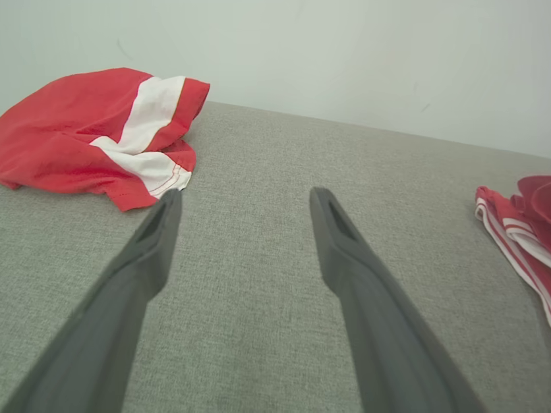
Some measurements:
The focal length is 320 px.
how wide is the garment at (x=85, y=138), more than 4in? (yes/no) yes
